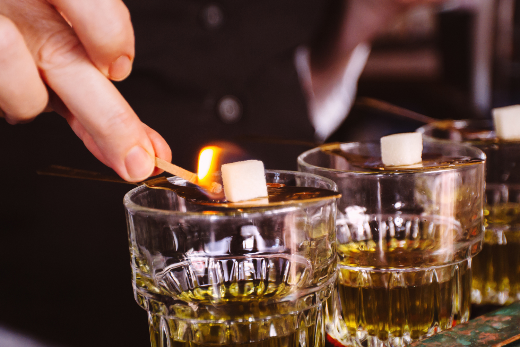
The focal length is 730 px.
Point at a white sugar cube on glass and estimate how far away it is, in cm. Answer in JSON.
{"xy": [244, 180], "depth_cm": 27.2}
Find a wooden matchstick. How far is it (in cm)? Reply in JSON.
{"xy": [186, 175], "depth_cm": 28.3}
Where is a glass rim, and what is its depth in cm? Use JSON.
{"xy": [222, 213], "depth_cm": 25.0}
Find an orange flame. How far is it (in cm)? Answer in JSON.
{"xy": [208, 163], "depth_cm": 29.8}
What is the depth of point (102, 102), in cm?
28.8
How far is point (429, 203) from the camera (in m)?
0.292
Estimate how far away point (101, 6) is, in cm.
28.0
